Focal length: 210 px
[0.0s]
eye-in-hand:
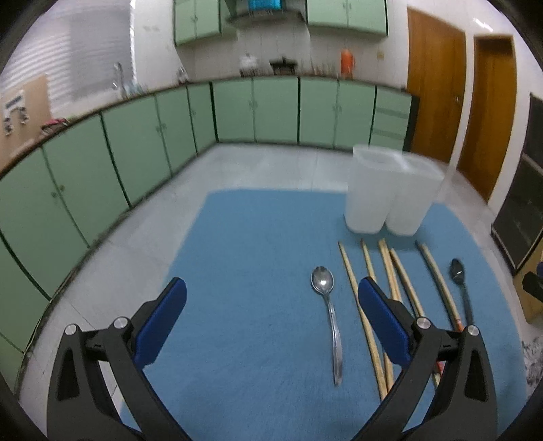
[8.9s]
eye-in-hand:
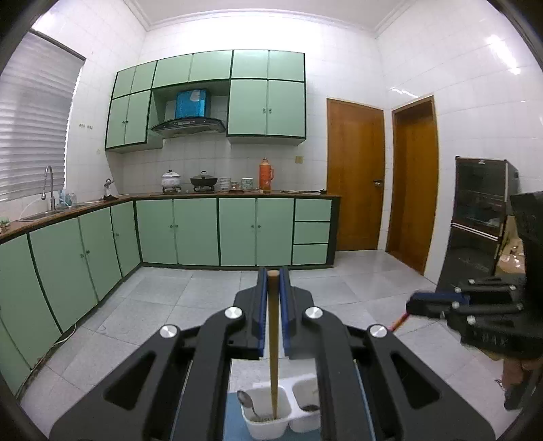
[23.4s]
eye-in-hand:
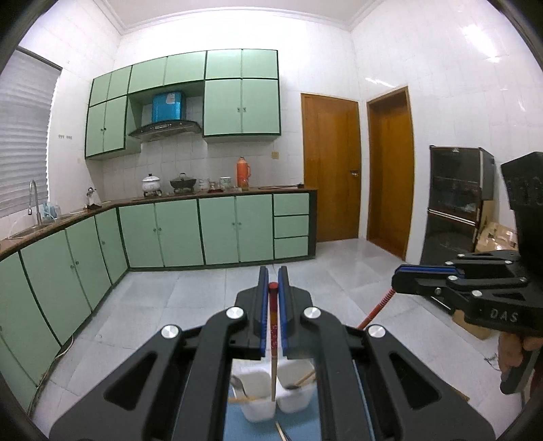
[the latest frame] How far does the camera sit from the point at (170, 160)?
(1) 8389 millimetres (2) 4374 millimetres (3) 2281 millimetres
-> 3
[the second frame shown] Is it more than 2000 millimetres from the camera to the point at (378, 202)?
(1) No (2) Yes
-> 2
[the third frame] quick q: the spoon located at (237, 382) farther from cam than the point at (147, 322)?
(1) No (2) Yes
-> 1
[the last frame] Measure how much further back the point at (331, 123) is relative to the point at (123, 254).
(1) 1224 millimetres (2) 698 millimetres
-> 2
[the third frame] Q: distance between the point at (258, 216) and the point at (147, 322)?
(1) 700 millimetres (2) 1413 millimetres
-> 2
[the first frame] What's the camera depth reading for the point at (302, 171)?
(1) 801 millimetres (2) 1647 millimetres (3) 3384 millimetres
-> 2
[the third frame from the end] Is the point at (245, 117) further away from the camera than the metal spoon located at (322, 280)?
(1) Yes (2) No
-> 1
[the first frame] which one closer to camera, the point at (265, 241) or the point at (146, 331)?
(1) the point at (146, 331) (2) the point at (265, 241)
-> 1
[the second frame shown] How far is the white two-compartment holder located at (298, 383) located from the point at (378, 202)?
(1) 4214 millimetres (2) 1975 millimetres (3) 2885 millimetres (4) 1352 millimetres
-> 3
